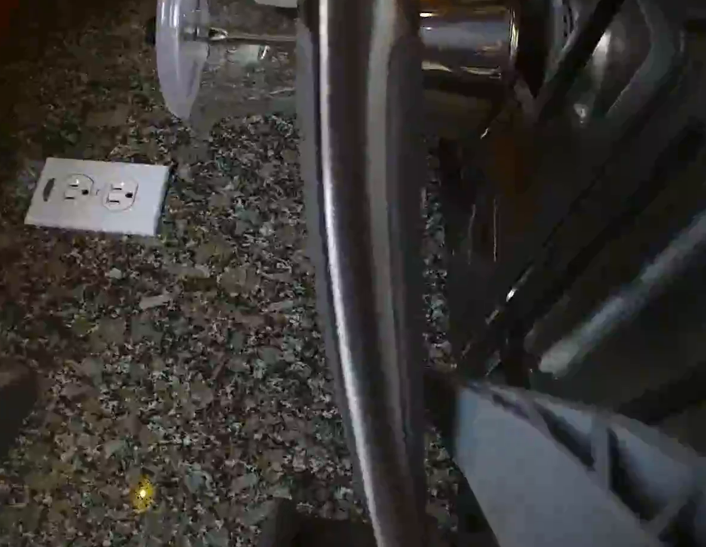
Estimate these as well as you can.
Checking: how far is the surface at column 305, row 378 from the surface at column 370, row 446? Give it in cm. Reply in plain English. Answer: Straight-line distance, the surface at column 305, row 378 to the surface at column 370, row 446: 32.1 centimetres.
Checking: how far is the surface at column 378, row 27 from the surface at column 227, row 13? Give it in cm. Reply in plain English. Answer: Straight-line distance, the surface at column 378, row 27 to the surface at column 227, row 13: 25.7 centimetres.
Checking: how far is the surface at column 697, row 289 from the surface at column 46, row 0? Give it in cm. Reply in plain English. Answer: Straight-line distance, the surface at column 697, row 289 to the surface at column 46, row 0: 64.3 centimetres.
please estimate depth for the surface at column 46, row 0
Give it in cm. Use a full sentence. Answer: In camera coordinates, the surface at column 46, row 0 has a depth of 55.0 centimetres.
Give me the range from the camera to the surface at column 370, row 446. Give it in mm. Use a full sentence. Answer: Measured from the camera, the surface at column 370, row 446 is 98 millimetres away.
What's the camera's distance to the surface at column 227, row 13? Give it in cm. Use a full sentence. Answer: From the viewpoint of this photo, the surface at column 227, row 13 is 29.7 centimetres away.
